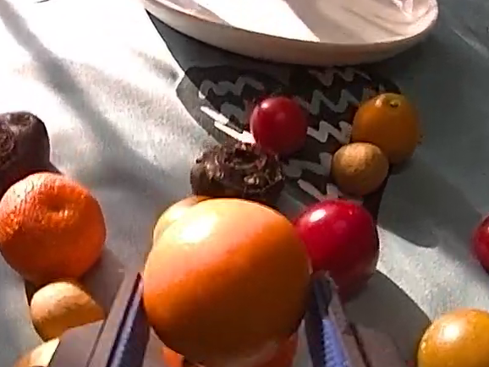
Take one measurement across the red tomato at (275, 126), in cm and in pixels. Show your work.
Actual size ≈ 3.0 cm
Edges: (249, 126), (307, 126)
Size in pixels = 307 − 249 = 58 px
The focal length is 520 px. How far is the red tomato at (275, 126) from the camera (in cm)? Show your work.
Depth = focal length × actual size ÷ size in pixels = 520 × 3.0 ÷ 58 = 26.9 cm
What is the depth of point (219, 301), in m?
0.098
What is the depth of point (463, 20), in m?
0.428
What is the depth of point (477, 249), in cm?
23.1
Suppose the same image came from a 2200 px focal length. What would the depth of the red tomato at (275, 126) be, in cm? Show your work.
Depth = focal length × actual size ÷ size in pixels = 2200 × 3.0 ÷ 58 = 113.8 cm
